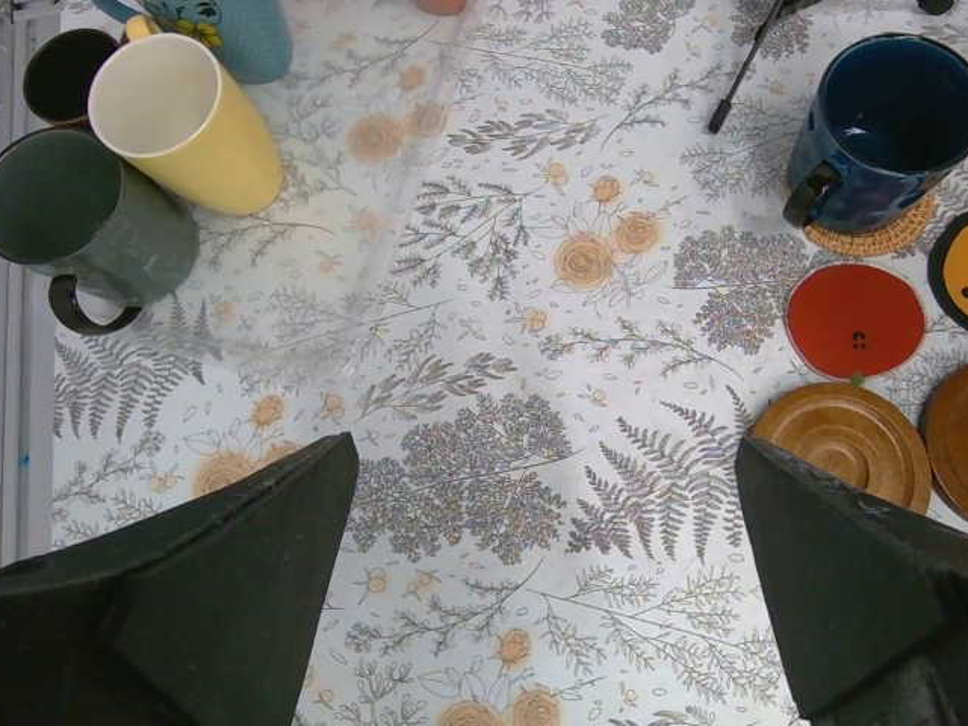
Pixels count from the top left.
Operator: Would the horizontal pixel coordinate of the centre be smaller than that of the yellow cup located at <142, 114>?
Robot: no
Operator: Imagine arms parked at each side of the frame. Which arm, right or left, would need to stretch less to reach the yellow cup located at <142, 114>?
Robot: left
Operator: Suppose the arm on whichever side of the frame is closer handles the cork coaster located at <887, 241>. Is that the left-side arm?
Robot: no
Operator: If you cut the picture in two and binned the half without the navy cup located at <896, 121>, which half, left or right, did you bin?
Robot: left
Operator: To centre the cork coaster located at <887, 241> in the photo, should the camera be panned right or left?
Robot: right
